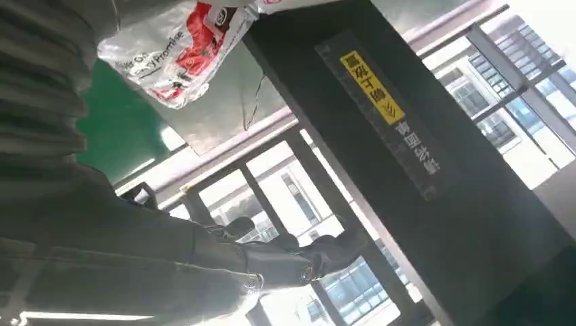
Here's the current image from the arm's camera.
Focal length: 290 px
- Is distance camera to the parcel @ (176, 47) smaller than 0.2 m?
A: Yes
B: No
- B
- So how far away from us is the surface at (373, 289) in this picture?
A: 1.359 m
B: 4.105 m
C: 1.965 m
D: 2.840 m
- D
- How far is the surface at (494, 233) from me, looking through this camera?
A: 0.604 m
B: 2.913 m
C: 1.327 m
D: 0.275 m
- D
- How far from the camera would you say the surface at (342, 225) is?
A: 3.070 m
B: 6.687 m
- A
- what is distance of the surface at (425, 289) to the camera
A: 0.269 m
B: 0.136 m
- A
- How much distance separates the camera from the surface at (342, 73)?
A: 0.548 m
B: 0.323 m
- B
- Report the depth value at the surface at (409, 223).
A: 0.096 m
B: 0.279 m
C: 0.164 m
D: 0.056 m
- B
